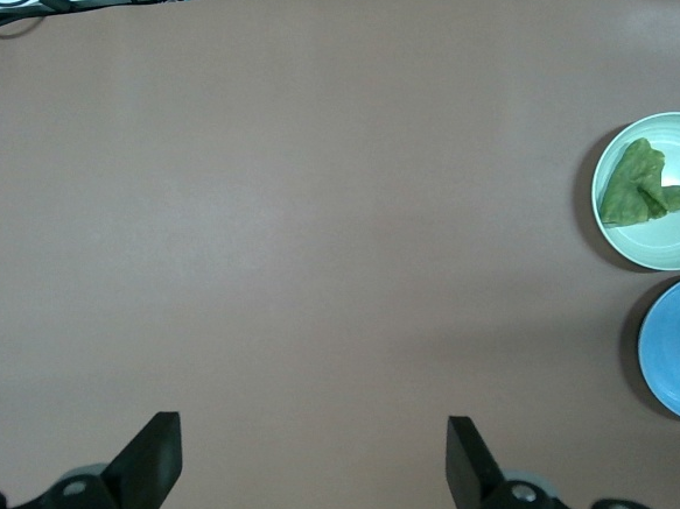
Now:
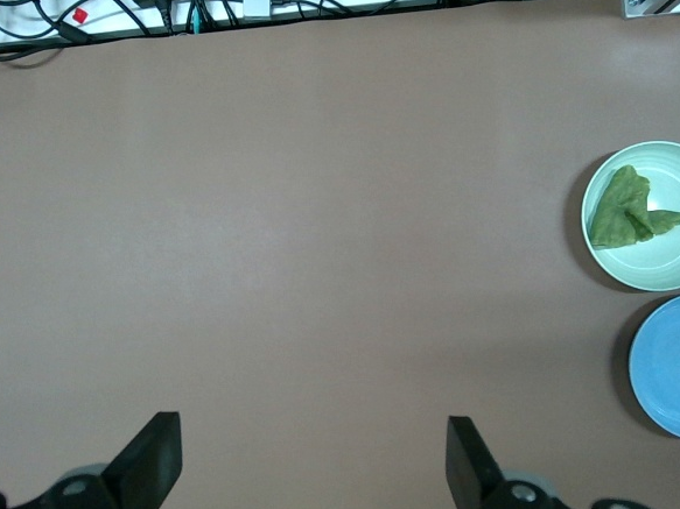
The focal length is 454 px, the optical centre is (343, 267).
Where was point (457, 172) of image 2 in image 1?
[462, 147]
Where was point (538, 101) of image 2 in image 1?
[547, 71]
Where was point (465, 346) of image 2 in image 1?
[469, 328]
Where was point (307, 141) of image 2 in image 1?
[304, 115]
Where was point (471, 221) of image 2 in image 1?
[476, 199]
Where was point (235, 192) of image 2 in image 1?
[229, 169]
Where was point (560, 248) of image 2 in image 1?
[568, 226]
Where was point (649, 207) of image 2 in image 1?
[663, 183]
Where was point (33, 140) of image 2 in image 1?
[17, 115]
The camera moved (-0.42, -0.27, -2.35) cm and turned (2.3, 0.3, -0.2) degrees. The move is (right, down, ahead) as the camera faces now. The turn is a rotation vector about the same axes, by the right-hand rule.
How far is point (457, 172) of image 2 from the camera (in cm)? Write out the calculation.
In image 1: (462, 147)
Lens distortion: small
With the camera's turn undone = (462, 147) rotated by (-2.3, -0.3, 0.2) degrees = (459, 167)
Parallax in y = 167 - 172 = -5 px, too small to triangulate
Depth by eye ≈ 62.7 cm
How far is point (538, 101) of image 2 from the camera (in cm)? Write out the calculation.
In image 1: (547, 71)
Lens distortion: small
With the camera's turn undone = (547, 71) rotated by (-2.3, -0.3, 0.2) degrees = (542, 93)
Parallax in y = 93 - 101 = -8 px, too small to triangulate
Depth by eye ≈ 62.5 cm
